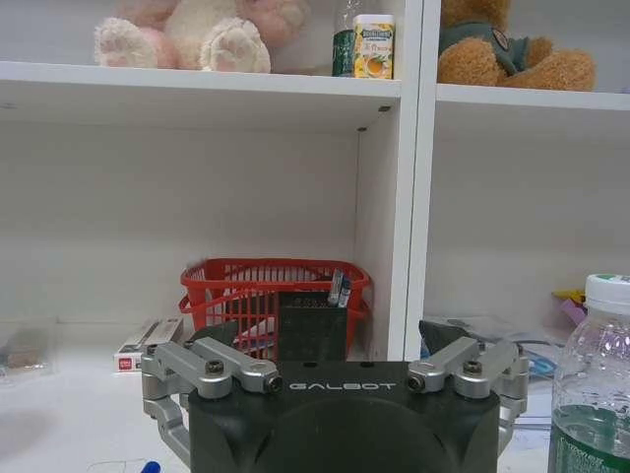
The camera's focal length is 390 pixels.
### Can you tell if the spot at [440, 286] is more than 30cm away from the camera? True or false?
true

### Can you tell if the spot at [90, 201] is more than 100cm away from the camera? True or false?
false

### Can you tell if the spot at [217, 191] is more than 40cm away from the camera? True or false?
true

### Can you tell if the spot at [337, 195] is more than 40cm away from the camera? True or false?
true

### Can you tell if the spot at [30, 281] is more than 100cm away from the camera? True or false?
false

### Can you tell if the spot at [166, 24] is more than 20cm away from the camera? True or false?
true

